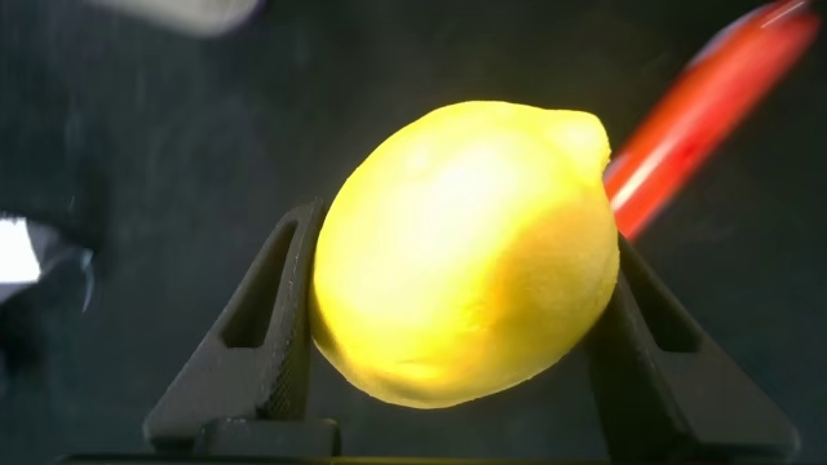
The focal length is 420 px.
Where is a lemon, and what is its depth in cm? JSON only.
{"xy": [465, 252], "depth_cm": 7.1}
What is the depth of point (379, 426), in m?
0.254
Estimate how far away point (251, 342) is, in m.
0.085
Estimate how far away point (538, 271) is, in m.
0.074
